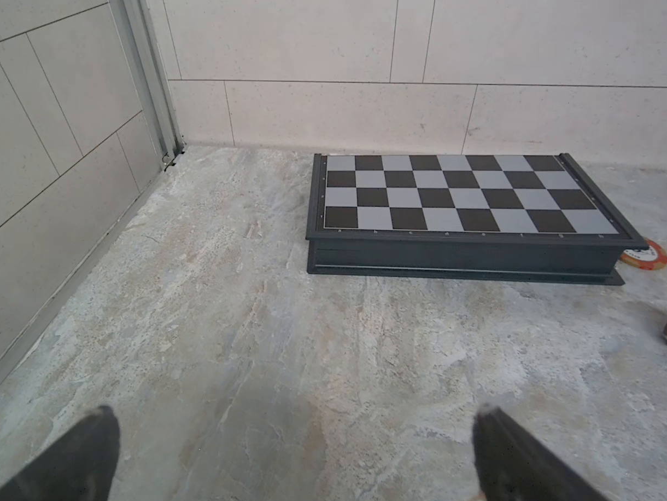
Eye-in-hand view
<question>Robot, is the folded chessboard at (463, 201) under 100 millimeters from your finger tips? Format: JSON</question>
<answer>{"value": false}</answer>
